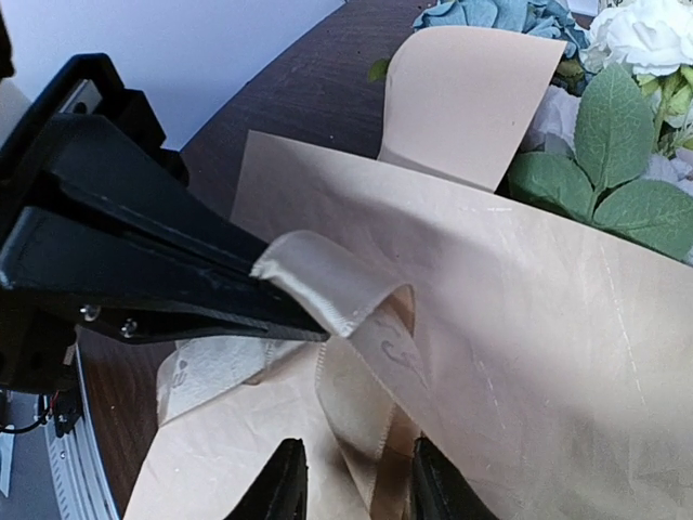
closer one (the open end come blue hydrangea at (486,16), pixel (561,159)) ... pixel (561,159)
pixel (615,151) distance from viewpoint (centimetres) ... 10.7
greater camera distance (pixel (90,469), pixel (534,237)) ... pixel (90,469)
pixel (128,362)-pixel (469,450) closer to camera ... pixel (469,450)
